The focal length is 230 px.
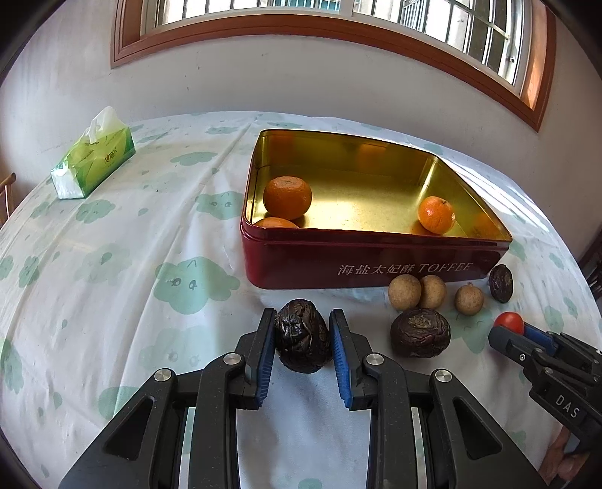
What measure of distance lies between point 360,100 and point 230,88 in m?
0.366

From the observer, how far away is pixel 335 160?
26.8cm

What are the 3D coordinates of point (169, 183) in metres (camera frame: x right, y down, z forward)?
(-0.155, -0.083, 0.230)

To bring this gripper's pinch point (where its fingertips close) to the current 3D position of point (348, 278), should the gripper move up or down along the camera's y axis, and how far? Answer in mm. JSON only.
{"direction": "up", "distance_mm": 20}

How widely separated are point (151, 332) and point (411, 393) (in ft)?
0.474

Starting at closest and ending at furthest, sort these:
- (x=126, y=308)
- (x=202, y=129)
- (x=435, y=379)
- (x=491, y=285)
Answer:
(x=435, y=379) < (x=126, y=308) < (x=491, y=285) < (x=202, y=129)

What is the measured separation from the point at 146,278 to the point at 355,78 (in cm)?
64.4

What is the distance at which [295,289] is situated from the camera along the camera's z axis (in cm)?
15.3

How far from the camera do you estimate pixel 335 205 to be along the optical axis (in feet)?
0.735

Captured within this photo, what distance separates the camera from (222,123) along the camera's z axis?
394 mm

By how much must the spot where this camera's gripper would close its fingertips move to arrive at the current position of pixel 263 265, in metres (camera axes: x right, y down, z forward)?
(-0.023, -0.029, 0.004)

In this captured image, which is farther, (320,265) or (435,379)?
(320,265)

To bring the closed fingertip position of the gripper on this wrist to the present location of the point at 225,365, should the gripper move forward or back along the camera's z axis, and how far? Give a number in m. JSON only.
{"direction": "back", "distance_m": 0.057}

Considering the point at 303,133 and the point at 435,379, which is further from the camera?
the point at 303,133

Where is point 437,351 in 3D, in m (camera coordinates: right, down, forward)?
(0.078, 0.056, 0.111)

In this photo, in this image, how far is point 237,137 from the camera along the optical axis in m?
0.335

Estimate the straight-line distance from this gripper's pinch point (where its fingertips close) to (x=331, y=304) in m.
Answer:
0.026

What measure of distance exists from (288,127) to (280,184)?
0.277m

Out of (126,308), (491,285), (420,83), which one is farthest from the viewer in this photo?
(420,83)

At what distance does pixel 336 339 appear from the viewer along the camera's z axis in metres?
0.100

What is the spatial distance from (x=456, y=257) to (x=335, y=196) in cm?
13.7

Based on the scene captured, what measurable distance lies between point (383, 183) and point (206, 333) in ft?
0.847

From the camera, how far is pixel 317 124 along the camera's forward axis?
1.377 ft

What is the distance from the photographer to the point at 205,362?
112 millimetres

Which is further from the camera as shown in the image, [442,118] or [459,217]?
[442,118]

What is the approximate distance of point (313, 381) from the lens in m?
0.113

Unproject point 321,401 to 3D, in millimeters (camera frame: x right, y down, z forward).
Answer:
(10, 78, 105)
